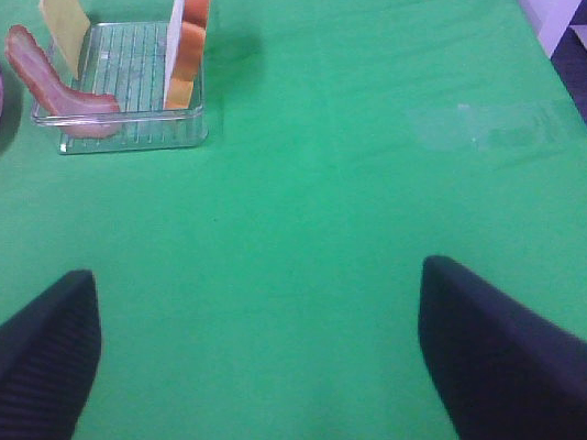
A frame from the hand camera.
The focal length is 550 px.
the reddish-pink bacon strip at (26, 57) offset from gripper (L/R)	left: 16.4 centimeters
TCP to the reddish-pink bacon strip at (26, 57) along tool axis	32.3 centimeters
